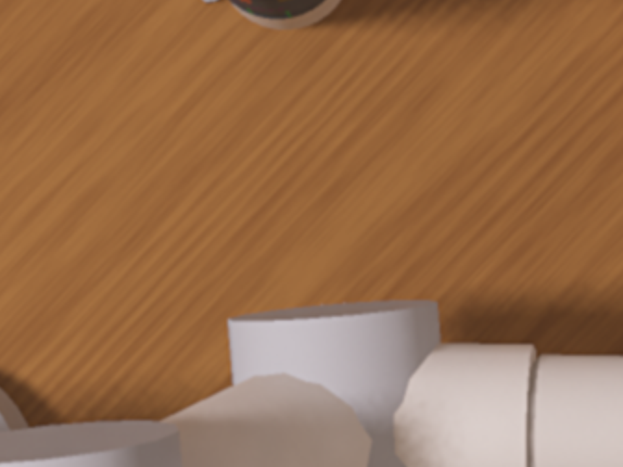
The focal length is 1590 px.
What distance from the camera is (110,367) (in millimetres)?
724

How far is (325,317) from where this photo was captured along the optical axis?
21.51 inches

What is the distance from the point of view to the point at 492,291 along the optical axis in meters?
0.712

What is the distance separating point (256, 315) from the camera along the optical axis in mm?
589

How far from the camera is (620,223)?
2.323 ft
